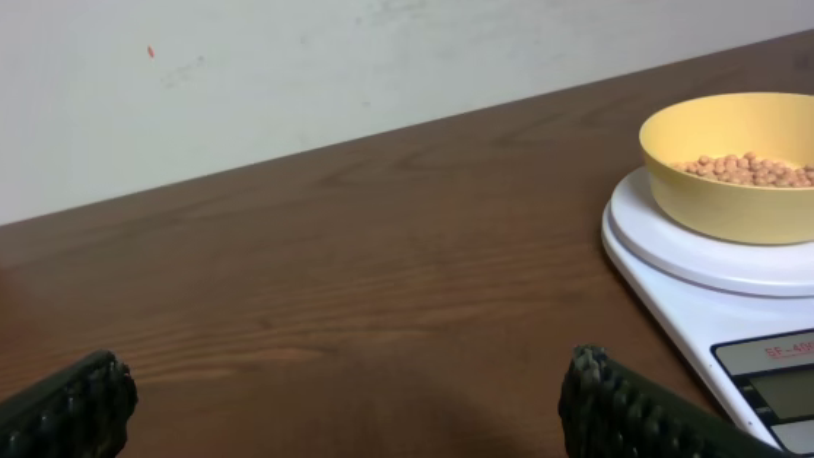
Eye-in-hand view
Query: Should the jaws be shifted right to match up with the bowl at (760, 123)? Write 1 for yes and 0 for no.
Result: 1
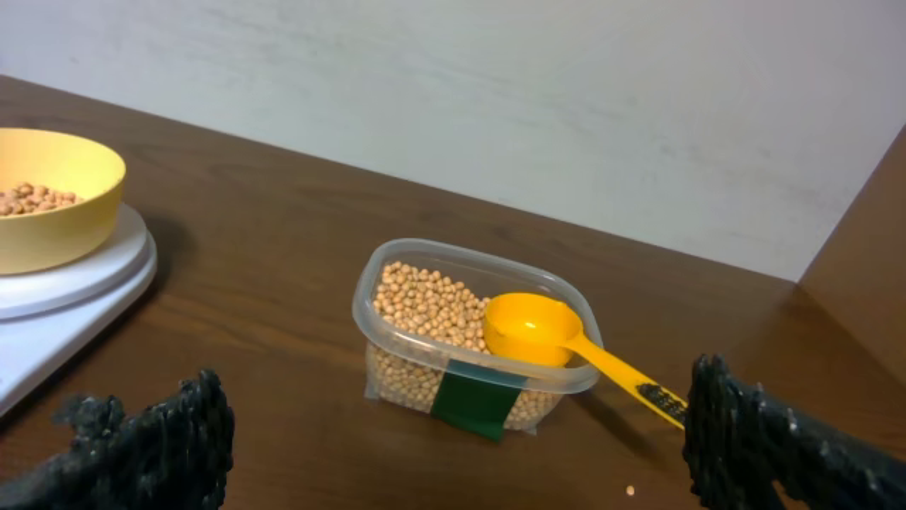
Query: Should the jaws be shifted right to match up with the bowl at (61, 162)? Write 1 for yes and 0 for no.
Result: 0
